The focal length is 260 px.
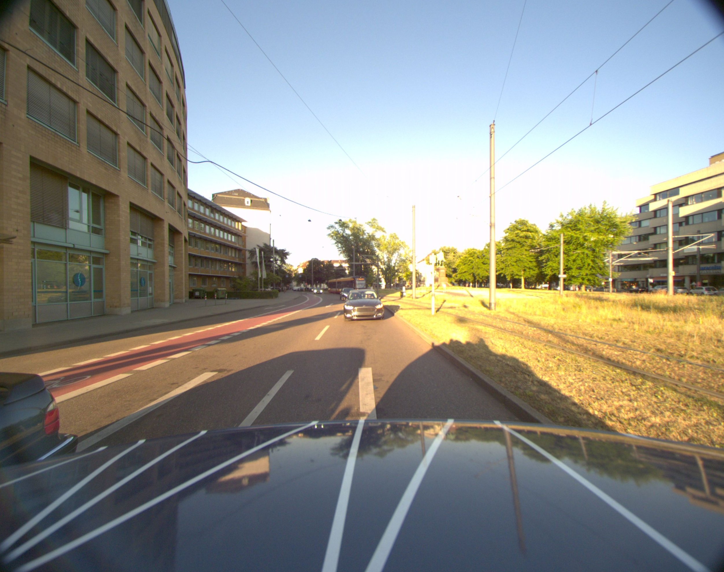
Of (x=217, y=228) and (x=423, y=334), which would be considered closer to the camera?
(x=423, y=334)

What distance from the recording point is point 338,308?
20616 mm

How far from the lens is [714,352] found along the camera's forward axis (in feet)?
21.5

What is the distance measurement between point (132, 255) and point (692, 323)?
97.0 ft

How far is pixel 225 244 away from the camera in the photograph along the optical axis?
167 ft

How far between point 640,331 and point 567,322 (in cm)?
229

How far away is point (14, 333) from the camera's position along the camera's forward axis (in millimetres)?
9726

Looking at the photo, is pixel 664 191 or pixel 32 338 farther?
pixel 664 191

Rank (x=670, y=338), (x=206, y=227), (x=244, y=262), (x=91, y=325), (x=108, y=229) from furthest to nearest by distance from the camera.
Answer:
(x=244, y=262) → (x=206, y=227) → (x=108, y=229) → (x=91, y=325) → (x=670, y=338)

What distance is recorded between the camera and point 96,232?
1494cm

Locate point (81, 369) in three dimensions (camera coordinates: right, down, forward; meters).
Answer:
(-6.40, 1.90, 5.99)

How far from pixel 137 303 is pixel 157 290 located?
2.53 m

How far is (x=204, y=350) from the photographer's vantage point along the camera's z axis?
7429mm

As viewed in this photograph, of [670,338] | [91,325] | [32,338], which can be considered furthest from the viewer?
[91,325]

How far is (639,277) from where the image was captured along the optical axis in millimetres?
71933

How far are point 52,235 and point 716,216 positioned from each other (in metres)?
88.0

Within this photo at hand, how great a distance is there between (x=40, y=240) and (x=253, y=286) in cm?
3257

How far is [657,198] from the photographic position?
205ft

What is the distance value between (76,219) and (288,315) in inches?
505

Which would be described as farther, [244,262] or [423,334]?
[244,262]

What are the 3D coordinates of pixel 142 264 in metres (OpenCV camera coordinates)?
(-15.38, -1.51, 18.44)

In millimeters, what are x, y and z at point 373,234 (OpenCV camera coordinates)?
(3079, -13286, 68697)

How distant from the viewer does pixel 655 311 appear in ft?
46.2
